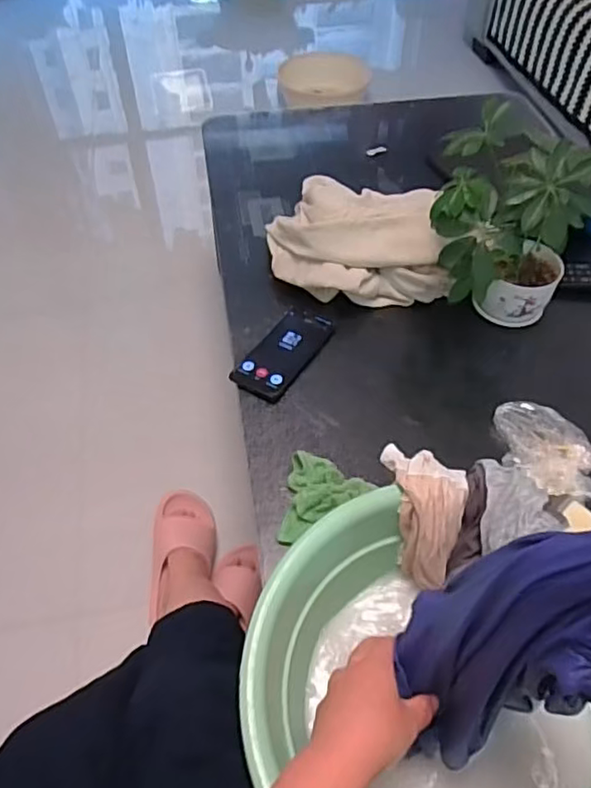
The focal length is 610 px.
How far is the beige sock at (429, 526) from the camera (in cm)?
59.0
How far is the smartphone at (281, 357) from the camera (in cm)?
84.3
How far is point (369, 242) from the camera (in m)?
0.870
